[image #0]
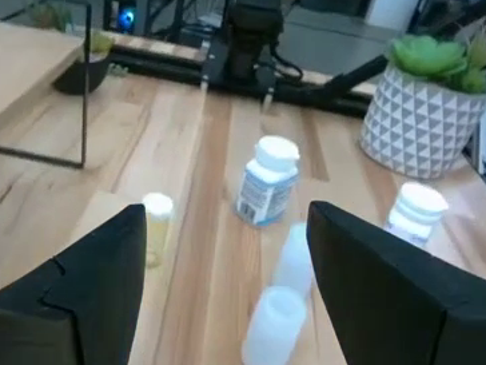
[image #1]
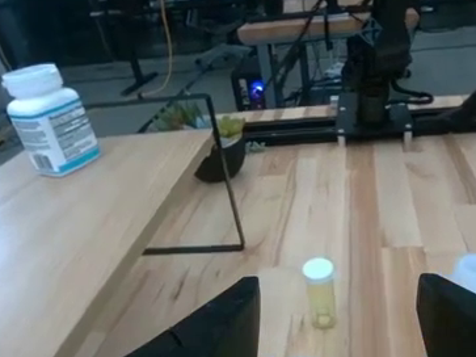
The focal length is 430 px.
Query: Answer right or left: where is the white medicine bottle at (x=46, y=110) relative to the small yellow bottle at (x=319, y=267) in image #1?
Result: Left.
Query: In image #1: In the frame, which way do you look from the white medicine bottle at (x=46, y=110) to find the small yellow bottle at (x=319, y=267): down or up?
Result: Down.
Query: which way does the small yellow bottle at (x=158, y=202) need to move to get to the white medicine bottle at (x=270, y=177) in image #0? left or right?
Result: Right.
